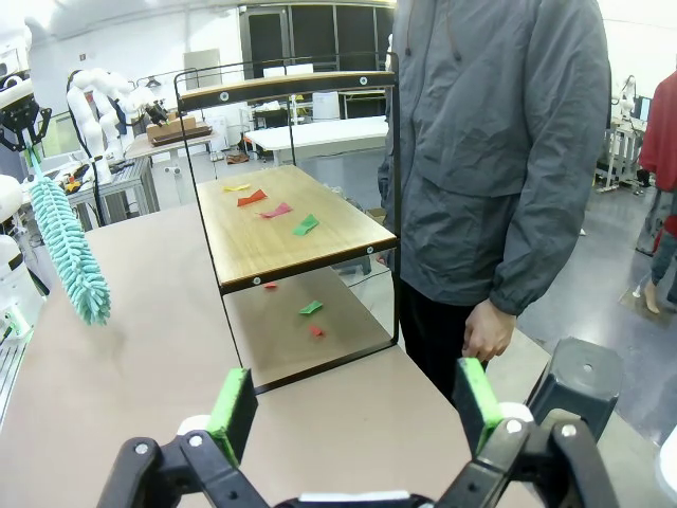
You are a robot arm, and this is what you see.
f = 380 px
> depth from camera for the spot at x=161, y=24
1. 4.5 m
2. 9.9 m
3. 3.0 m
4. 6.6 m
1
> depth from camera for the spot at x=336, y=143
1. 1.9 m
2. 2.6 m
1
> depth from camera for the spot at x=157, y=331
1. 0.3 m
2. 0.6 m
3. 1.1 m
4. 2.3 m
2
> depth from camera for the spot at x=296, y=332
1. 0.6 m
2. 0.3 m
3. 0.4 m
1
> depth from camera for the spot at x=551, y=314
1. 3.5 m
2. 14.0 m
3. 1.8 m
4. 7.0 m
3
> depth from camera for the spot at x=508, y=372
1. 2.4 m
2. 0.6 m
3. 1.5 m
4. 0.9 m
3
